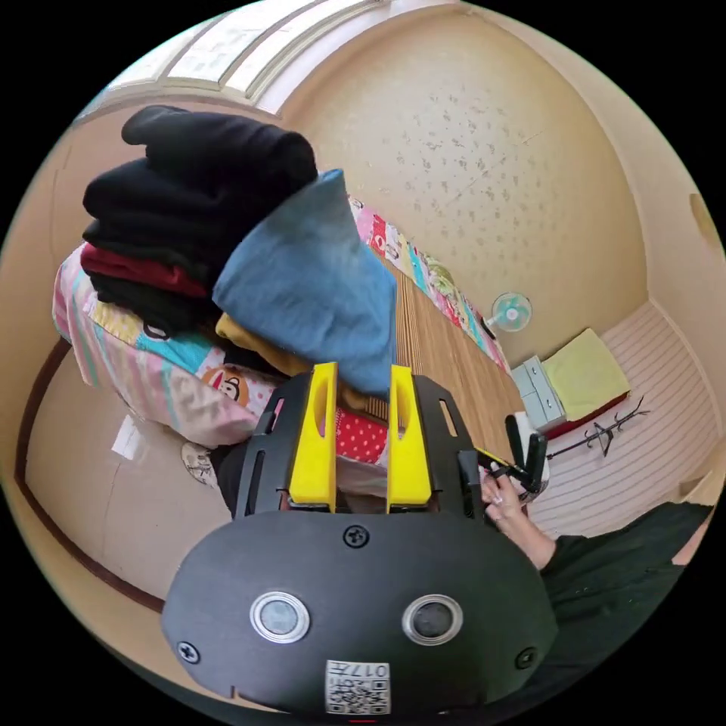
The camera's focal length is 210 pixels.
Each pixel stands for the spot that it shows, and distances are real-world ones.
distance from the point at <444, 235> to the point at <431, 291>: 70 centimetres.
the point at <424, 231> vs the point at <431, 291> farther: The point at <424, 231>.
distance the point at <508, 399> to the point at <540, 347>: 167 centimetres.
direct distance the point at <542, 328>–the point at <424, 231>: 179 centimetres.
